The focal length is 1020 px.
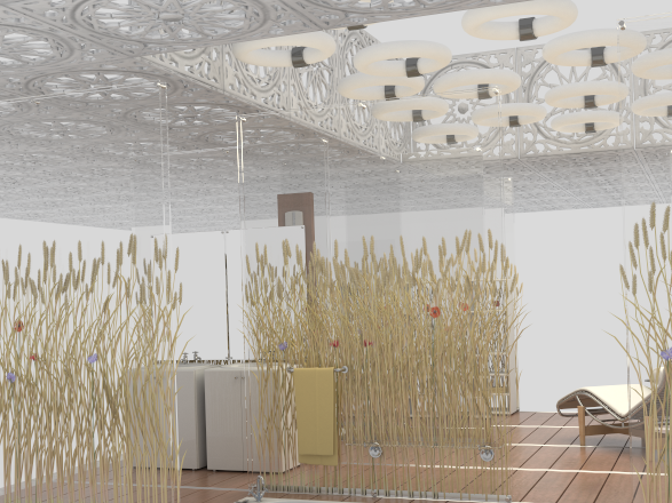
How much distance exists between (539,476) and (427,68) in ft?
10.2

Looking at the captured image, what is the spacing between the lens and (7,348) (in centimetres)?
615

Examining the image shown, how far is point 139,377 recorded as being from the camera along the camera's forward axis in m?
5.83

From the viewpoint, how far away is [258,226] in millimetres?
6969

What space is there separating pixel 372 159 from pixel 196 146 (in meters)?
3.27

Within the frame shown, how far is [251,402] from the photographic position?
22.8 feet

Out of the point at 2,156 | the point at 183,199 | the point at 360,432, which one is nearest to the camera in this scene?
the point at 2,156

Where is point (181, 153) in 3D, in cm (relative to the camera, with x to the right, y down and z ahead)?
(-131, -83, 860)

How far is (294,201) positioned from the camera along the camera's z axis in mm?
6884

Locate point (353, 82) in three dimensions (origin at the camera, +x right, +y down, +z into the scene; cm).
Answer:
(13, -134, 819)

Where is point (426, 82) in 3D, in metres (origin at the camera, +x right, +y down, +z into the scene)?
(1.03, -1.93, 11.85)

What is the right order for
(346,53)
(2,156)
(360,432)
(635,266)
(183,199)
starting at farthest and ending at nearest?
1. (346,53)
2. (183,199)
3. (360,432)
4. (2,156)
5. (635,266)

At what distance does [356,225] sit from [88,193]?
1775 millimetres

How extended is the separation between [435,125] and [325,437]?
7.06 feet

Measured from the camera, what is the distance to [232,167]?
844cm

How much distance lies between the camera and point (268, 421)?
6.89 metres

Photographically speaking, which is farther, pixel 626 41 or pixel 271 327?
pixel 271 327

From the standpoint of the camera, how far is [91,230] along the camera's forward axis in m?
5.97

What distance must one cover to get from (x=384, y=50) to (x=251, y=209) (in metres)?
1.47

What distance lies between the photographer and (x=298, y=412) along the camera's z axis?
6.73 metres

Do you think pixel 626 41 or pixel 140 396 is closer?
pixel 626 41

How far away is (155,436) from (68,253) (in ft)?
4.01

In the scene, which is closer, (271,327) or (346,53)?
(271,327)
